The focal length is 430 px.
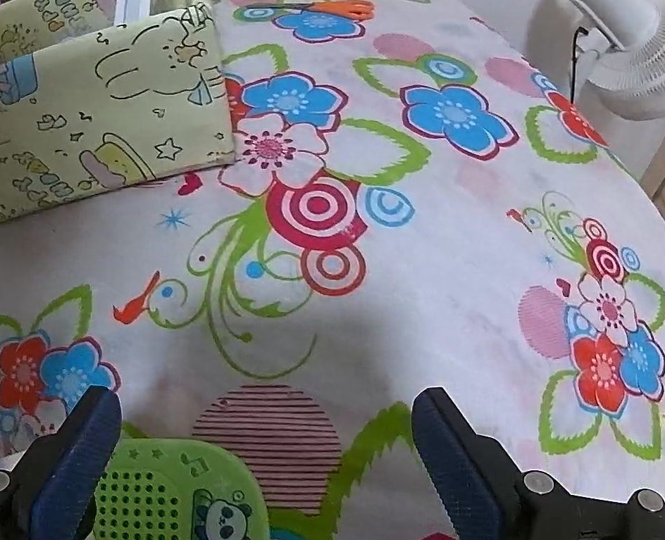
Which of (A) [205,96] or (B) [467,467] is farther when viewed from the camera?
(A) [205,96]

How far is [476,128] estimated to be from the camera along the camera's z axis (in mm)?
267

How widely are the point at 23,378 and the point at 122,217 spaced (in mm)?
101

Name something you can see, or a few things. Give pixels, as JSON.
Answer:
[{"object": "white fan", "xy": [642, 35]}]

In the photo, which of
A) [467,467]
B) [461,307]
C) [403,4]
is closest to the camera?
[467,467]

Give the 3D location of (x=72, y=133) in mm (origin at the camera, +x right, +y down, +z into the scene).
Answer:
(-126, -69, 179)

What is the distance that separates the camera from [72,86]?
6.29 inches

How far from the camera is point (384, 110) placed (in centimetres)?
27.2

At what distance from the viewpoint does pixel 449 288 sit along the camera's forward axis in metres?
0.20

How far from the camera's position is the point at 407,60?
31.5 cm

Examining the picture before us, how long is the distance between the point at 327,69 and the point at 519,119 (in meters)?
0.14

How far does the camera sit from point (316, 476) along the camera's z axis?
148 mm

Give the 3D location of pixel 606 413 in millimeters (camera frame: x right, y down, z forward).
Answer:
(129, 63, 163)

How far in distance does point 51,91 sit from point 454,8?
410mm

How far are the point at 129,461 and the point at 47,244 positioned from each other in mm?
136

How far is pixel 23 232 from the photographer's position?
20.6cm

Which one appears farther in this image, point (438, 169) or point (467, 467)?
point (438, 169)

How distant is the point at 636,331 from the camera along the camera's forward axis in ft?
0.61
